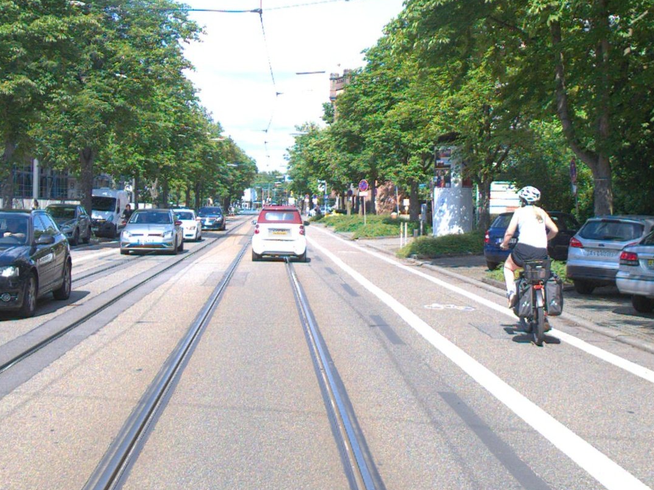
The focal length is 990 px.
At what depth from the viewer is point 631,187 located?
3110cm

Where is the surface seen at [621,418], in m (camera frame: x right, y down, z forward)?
(2.24, 1.26, 7.67)

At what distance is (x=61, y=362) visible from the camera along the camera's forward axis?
954 cm

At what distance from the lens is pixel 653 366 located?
10.5m

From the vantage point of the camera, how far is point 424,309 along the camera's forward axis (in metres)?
15.6

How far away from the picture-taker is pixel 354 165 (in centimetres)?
7910

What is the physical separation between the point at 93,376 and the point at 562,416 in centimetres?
403

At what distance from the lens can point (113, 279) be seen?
20.2 meters

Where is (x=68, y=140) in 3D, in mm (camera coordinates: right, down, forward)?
(-11688, -4491, 43971)

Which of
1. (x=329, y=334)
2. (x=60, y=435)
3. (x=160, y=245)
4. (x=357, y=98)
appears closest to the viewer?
(x=60, y=435)

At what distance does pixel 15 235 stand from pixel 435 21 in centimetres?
1397

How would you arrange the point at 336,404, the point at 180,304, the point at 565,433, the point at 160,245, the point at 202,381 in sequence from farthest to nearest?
1. the point at 160,245
2. the point at 180,304
3. the point at 202,381
4. the point at 336,404
5. the point at 565,433

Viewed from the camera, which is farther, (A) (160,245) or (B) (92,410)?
(A) (160,245)

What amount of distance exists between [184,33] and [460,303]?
1225 inches

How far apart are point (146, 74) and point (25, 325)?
33476 mm

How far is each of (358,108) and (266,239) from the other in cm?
2686

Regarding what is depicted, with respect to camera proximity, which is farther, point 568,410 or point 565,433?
point 568,410

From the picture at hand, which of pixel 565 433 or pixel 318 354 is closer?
pixel 565 433

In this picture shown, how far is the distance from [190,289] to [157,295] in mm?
1436

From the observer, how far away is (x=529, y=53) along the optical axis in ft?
87.3

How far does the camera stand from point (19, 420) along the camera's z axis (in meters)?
6.94

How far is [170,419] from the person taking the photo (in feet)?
23.2

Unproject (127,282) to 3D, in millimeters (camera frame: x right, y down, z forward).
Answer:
(-4000, 725, 19662)
